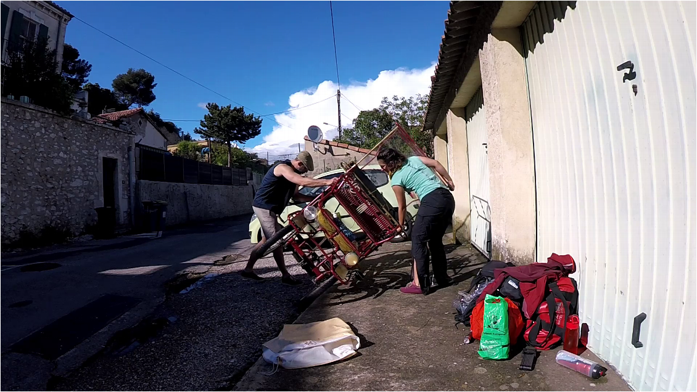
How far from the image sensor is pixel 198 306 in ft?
14.6

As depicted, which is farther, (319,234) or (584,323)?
(319,234)

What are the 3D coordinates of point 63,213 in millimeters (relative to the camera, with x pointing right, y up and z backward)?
(-7807, -481, -11352)

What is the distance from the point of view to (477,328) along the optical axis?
9.70 ft

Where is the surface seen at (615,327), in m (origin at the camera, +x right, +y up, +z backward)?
(1.58, -0.78, -2.45)

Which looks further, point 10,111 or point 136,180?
point 136,180

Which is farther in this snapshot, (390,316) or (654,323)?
(390,316)

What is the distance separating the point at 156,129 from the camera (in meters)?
30.1

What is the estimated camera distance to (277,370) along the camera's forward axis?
9.20ft

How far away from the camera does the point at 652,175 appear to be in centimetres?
210

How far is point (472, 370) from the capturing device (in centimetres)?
263

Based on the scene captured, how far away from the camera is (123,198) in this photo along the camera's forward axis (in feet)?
46.6

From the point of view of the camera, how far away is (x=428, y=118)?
975 centimetres

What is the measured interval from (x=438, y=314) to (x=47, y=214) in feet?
36.7

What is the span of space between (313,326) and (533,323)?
65.2 inches

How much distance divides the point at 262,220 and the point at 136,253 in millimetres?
4815

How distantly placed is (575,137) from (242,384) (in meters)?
2.85

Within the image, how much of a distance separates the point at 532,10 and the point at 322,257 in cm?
311

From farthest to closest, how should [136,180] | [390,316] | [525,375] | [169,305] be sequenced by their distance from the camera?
[136,180] > [169,305] > [390,316] > [525,375]

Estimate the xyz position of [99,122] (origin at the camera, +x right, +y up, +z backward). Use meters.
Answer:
(-7.84, 2.32, -13.07)

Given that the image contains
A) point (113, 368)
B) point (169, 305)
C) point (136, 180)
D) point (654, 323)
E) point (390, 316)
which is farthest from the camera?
point (136, 180)

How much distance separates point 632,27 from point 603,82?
416 mm

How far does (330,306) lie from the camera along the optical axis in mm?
4230
